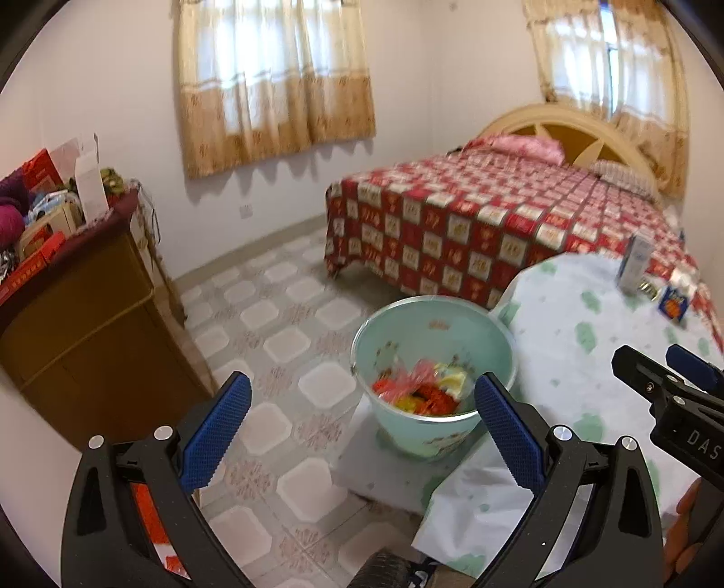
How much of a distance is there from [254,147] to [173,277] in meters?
1.010

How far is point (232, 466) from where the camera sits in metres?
0.742

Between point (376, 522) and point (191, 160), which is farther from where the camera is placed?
point (191, 160)

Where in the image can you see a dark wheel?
(385,570)

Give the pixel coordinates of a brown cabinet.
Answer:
[91,326]

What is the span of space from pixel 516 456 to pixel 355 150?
243.8cm

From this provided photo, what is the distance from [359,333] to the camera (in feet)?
1.271

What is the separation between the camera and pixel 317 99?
5.193 ft

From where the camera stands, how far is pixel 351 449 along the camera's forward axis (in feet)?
1.508

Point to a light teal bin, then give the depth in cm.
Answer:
(435, 335), 46.7 cm

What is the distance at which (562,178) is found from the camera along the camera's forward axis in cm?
126.1

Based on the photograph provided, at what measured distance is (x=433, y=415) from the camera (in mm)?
409

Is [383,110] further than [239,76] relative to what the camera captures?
Yes

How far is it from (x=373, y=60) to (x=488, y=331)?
2.526m

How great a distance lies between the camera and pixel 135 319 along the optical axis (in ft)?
1.665

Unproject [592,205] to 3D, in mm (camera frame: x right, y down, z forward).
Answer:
(992, -397, 849)

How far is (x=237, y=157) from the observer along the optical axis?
4.869ft

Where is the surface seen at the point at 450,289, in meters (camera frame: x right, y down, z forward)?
(0.319, -0.030, 0.984)

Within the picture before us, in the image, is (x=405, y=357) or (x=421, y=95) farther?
(x=421, y=95)

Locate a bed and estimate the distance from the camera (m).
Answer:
(498,217), 0.725 m

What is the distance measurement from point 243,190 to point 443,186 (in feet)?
4.407
